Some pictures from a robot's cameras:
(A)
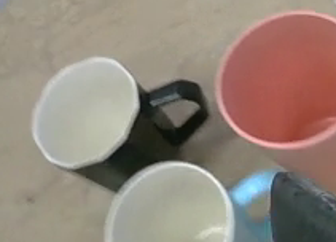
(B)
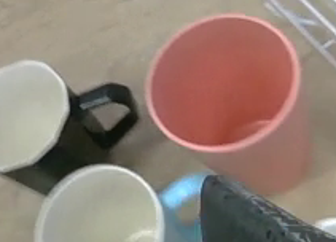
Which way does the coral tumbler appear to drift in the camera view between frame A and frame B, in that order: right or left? left
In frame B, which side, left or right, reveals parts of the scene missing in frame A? right
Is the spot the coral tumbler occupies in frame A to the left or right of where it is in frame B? right
